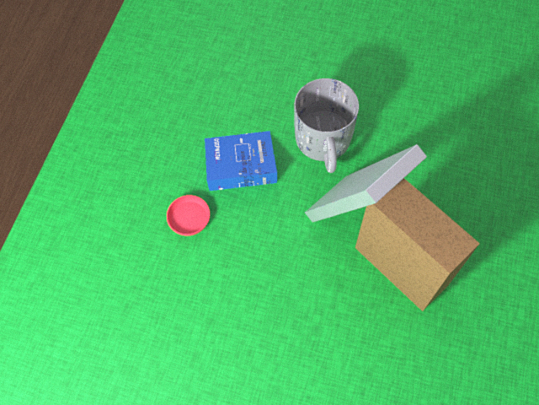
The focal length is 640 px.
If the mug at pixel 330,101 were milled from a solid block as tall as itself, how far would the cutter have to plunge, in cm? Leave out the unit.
7
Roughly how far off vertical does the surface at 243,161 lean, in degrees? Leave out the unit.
70
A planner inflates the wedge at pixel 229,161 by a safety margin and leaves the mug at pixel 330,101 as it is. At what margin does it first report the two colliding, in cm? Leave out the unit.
3
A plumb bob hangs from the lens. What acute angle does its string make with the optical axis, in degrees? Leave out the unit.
25
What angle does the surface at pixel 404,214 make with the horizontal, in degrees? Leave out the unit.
0
